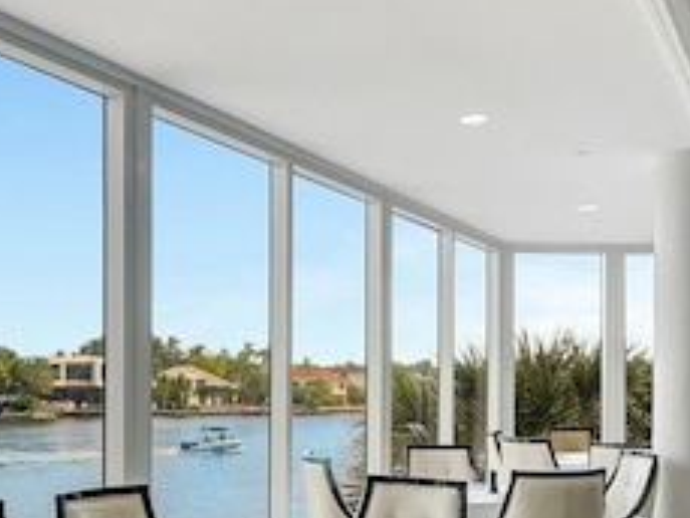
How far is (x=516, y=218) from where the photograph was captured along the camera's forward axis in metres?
8.50

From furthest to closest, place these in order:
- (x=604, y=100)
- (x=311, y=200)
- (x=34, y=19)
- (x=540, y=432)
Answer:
(x=540, y=432)
(x=311, y=200)
(x=604, y=100)
(x=34, y=19)

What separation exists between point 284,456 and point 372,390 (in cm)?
133

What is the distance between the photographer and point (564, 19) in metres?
3.90

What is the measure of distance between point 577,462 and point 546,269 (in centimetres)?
273

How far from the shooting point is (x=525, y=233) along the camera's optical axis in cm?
932

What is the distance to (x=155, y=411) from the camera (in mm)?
4827

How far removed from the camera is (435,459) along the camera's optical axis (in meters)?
6.30

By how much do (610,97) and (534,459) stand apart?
3.07 metres

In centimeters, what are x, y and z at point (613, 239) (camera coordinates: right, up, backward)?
(252, 16, -975)

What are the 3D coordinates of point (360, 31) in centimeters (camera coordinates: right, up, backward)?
(5, 87, -403)

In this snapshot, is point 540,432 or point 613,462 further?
point 540,432

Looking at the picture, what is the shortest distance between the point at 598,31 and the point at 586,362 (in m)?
6.40

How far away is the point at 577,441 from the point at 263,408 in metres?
4.24

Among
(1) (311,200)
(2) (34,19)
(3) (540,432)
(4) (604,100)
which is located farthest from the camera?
(3) (540,432)

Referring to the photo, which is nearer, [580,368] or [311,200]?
[311,200]

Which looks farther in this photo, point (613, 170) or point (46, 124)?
point (613, 170)

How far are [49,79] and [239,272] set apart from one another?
1.76 m

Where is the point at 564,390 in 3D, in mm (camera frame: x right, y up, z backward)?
(2154, -1307, -9992)

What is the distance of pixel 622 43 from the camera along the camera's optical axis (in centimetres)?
418

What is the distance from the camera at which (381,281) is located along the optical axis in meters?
7.19

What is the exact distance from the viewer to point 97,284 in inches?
179

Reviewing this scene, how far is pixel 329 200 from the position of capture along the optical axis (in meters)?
6.79
